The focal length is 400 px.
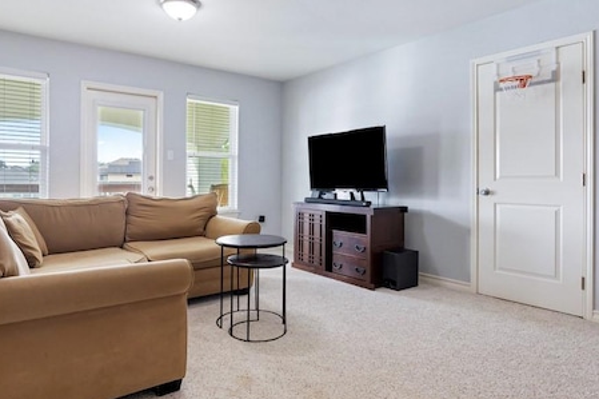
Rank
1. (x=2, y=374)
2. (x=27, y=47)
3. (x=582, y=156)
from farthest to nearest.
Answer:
1. (x=27, y=47)
2. (x=582, y=156)
3. (x=2, y=374)

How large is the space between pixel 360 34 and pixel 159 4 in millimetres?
1923

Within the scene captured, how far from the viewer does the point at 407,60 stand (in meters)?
4.22

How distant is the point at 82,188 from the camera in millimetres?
4120

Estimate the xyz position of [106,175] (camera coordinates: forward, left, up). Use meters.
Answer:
(4.32, 2.17, 0.27)

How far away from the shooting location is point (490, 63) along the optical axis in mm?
3611

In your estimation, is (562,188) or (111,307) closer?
(111,307)

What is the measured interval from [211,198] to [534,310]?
9.65ft

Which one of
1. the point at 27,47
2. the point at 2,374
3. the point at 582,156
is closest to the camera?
the point at 2,374

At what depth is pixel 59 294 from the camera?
152 centimetres

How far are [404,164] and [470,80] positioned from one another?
1019mm

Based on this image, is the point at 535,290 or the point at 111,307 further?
the point at 535,290

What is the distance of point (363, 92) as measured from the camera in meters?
4.67

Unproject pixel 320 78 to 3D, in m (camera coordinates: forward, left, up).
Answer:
(5.21, -0.27, 1.60)

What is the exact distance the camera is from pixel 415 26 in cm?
374

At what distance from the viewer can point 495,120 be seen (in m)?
3.59

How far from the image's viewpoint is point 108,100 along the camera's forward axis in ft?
14.1

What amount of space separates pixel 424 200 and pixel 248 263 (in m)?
2.28

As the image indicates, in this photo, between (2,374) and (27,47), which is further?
(27,47)

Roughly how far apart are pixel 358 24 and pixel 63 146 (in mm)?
3205

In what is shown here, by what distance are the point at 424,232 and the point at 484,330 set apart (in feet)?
4.55

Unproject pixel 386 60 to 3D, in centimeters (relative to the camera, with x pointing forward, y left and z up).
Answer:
(442, -94, 154)

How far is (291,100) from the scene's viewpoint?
5.68m
